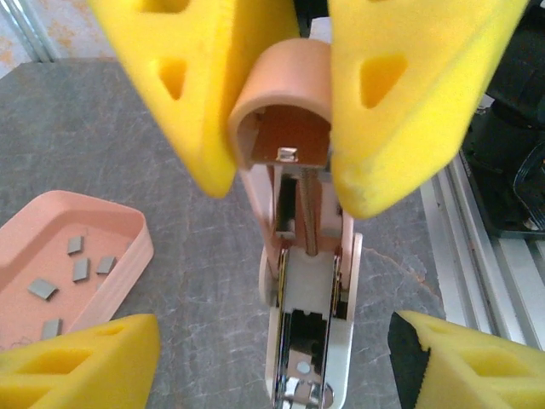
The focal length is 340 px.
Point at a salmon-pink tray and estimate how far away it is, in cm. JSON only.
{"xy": [128, 256], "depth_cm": 27.4}
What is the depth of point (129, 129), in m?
0.47
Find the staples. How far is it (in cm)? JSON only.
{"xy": [81, 268], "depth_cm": 30.9}
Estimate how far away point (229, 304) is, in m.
0.28
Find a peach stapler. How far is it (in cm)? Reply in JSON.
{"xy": [285, 102], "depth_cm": 4.9}
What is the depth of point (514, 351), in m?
0.07
